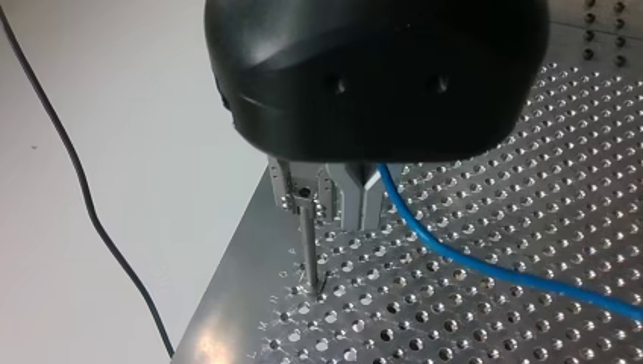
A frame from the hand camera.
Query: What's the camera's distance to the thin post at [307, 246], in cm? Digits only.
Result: 28.1
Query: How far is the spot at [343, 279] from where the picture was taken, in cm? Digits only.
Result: 33.7
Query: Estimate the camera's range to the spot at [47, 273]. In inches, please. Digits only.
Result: 29.5
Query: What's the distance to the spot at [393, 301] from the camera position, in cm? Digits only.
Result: 32.8
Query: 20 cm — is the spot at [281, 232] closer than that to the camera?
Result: No.
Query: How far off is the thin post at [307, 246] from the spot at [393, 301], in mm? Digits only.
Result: 88
